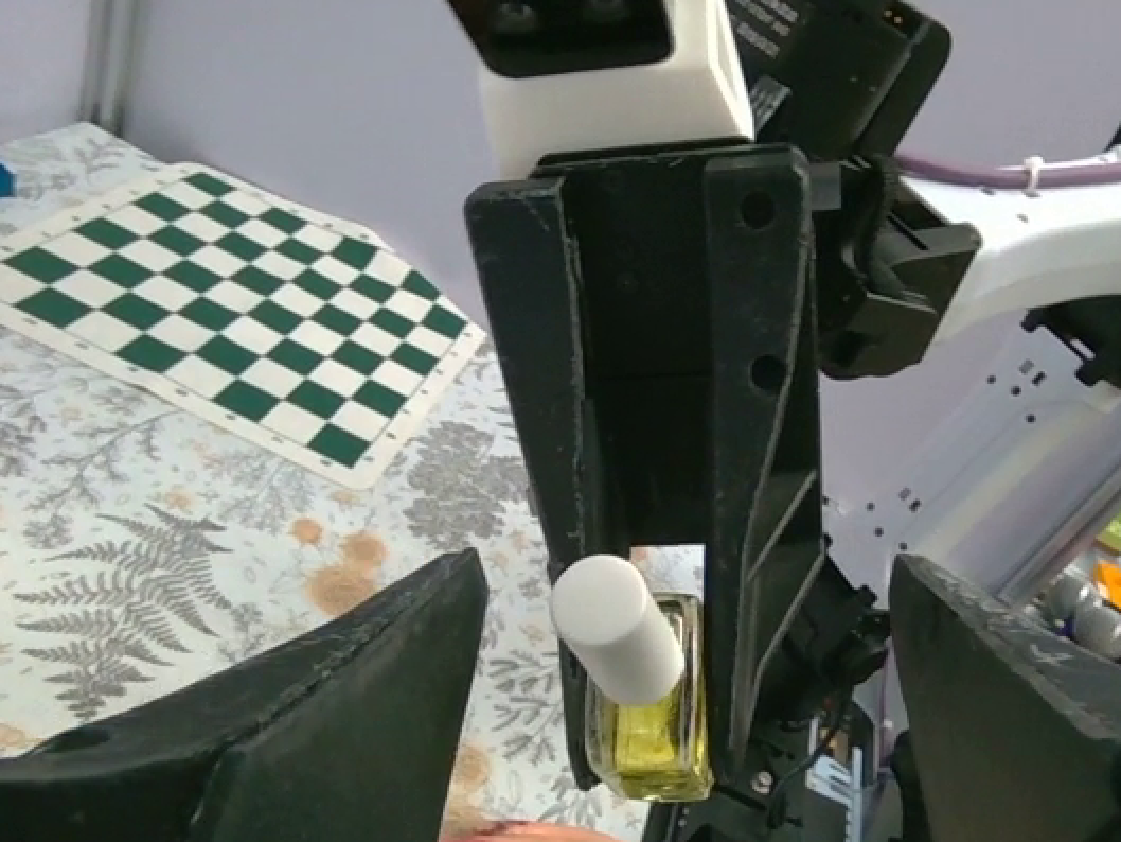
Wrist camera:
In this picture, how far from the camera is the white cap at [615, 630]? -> 141 mm
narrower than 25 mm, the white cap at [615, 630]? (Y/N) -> Y
